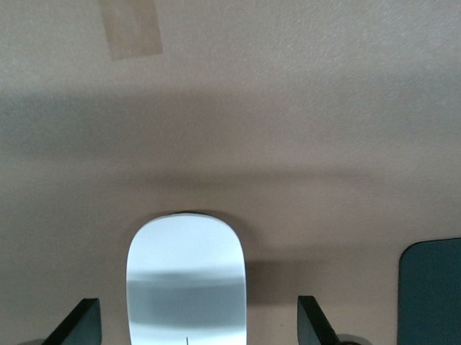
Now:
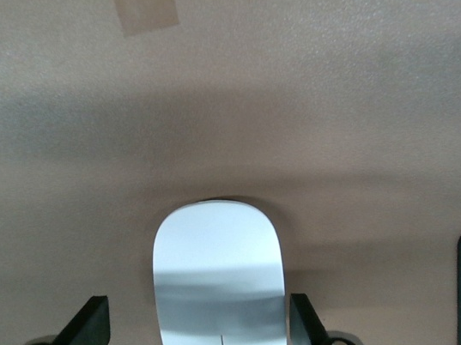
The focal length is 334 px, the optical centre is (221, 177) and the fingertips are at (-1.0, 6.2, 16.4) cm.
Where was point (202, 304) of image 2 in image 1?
[171, 304]
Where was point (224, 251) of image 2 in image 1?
[193, 257]
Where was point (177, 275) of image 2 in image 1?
[149, 277]
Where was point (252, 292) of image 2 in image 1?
[218, 292]
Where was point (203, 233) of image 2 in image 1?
[174, 242]
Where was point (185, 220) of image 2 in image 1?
[158, 229]
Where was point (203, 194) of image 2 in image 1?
[177, 206]
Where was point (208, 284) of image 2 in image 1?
[177, 286]
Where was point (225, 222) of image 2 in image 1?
[195, 232]
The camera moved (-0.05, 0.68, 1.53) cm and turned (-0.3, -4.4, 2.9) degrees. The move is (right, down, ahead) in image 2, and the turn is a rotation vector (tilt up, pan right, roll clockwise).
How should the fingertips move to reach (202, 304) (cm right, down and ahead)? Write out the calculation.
Match in image 1: (171, 304)
Lens distortion: small
Without the rotation = (171, 304) rotated by (0.3, 4.4, -2.9) degrees = (203, 303)
Shift in x = 203 - 202 = 1 px, too small to triangulate
Depth ≈ 15.3 cm
Right of the camera = (x - centre x) * depth / focal length = (202 - 221) * 15.3 / 334 = -0.9 cm
Down from the camera = (y - centre y) * depth / focal length = (304 - 177) * 15.3 / 334 = 5.8 cm
Offset = (right, down, depth) - fingertips = (-0.9, 5.8, 15.3) - (-1.0, 6.2, 16.4) = (0.1, -0.4, -1.1) cm
Would the fingertips close on that exact spot? yes
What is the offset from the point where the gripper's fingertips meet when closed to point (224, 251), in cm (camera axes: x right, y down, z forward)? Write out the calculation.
Match in image 1: (193, 257)
Lens distortion: small
Without the rotation = (193, 257) rotated by (0.3, 4.4, -2.9) degrees = (223, 256)
Shift in y = 256 - 251 = 5 px, too small to triangulate
Depth ≈ 15.0 cm
Right of the camera = (x - centre x) * depth / focal length = (224 - 221) * 15.0 / 334 = 0.1 cm
Down from the camera = (y - centre y) * depth / focal length = (251 - 177) * 15.0 / 334 = 3.3 cm
Offset = (right, down, depth) - fingertips = (0.1, 3.3, 15.0) - (-1.0, 6.2, 16.4) = (1.1, -2.9, -1.4) cm
Would the fingertips close on that exact spot? no
